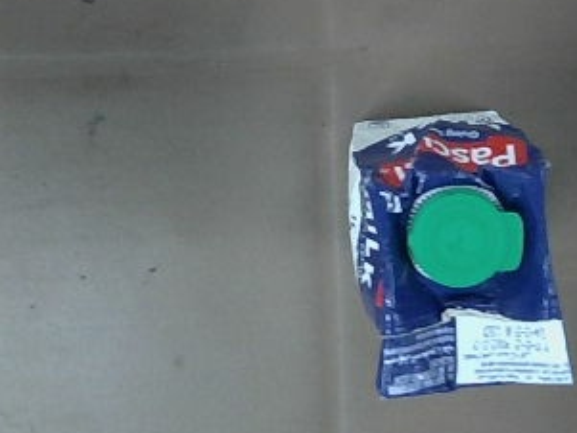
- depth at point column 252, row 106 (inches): 18
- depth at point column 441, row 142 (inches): 12
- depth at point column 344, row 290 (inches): 19
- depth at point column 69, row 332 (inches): 19
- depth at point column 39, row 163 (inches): 19
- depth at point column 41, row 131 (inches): 19
